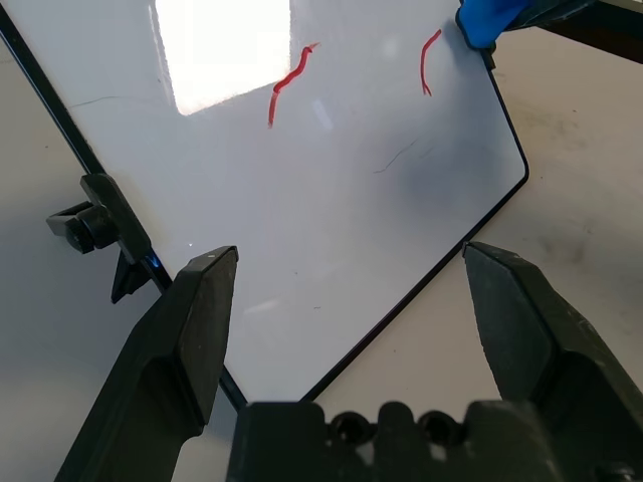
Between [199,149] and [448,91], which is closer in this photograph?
[199,149]

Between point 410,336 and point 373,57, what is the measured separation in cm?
8.6

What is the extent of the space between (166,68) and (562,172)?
0.583 feet

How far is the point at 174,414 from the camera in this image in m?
0.06

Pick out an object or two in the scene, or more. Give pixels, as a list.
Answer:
- eraser [491, 19]

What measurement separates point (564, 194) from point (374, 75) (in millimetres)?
111

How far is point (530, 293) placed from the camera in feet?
0.22

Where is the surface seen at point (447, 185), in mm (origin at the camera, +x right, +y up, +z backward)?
(43, 20, -136)

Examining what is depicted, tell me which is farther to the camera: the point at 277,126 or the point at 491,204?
the point at 491,204

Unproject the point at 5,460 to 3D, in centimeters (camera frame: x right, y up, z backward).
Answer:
(-9.4, -6.4, -11.7)

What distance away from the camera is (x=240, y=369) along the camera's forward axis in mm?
86

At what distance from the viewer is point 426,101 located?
132 mm

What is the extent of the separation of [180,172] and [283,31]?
47 mm

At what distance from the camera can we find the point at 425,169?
0.13 metres

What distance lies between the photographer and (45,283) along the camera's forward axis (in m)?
0.14

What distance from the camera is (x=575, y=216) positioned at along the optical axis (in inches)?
6.47

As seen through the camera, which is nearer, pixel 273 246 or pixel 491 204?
pixel 273 246

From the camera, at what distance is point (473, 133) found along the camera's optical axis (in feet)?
0.49
